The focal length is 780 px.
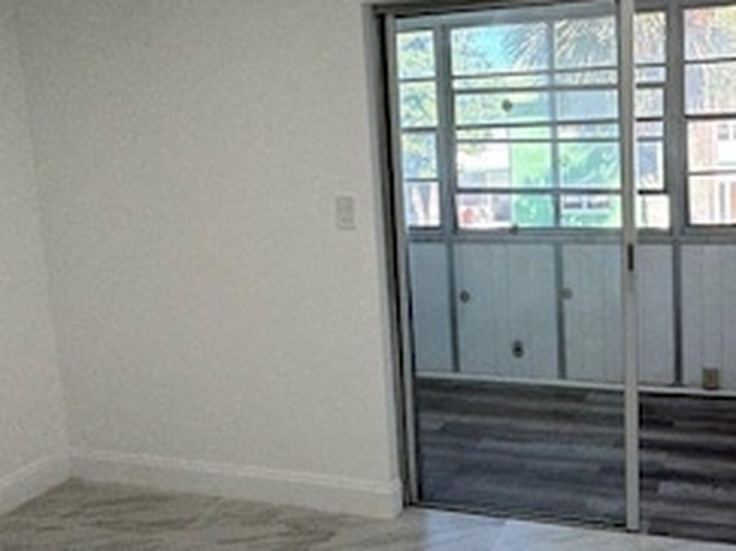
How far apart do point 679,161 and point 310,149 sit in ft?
6.94

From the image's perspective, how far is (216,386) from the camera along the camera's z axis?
3.40 metres

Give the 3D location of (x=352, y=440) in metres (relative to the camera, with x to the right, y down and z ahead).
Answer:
(-0.03, 0.64, 3.17)

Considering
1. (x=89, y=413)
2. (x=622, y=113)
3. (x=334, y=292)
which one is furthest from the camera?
(x=89, y=413)

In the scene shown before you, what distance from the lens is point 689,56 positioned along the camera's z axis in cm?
385

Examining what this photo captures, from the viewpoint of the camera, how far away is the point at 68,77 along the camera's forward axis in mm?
3394

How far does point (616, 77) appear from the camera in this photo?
8.43 feet

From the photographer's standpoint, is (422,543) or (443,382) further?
(443,382)

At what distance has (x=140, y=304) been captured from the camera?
11.4ft

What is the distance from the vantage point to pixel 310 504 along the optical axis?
3302 mm

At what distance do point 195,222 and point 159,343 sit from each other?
0.56m

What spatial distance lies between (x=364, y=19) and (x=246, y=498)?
6.57ft

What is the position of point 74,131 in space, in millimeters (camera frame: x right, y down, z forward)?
(-1168, -607, 3443)

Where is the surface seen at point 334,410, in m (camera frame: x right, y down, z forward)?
(-0.10, 0.52, 3.17)

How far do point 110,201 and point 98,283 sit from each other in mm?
363

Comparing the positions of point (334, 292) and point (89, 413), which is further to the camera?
point (89, 413)

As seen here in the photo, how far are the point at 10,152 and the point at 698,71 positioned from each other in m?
3.25

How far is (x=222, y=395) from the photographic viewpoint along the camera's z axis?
3.39m

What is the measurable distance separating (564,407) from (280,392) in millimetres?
1412

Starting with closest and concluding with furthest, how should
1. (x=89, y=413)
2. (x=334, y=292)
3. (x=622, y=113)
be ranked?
(x=622, y=113)
(x=334, y=292)
(x=89, y=413)

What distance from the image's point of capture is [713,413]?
3810 millimetres

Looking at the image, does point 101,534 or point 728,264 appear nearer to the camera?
point 101,534

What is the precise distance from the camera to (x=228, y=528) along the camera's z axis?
322cm
